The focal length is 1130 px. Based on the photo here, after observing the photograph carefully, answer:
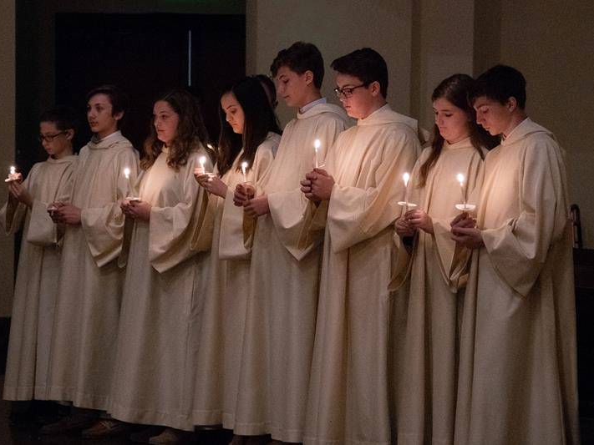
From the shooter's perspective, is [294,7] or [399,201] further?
[294,7]

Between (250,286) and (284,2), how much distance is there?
10.0ft

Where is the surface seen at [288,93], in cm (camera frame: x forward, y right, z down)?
(603, -4, -68)

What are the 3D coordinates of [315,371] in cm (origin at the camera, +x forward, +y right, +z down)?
(565, 9, 74)

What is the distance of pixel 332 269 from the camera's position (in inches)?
223

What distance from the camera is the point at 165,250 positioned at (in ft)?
21.1

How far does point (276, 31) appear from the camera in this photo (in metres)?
8.37

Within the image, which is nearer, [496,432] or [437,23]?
[496,432]

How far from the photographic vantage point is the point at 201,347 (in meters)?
6.34

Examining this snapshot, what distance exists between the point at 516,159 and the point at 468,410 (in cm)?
114

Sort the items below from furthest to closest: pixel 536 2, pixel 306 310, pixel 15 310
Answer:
pixel 536 2, pixel 15 310, pixel 306 310

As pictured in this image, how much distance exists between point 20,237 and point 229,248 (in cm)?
422

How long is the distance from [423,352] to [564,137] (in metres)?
3.92

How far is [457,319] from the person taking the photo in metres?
5.32

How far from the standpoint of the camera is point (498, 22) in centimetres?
884

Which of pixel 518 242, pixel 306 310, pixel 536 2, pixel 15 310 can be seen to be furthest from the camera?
pixel 536 2

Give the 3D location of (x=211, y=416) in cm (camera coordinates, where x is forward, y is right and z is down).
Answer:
(627, -47, 107)

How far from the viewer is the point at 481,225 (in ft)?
17.0

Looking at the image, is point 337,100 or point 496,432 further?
point 337,100

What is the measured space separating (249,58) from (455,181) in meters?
3.55

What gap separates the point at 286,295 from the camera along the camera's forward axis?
19.4 feet

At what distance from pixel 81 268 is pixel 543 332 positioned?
3208 millimetres

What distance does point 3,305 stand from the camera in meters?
9.41
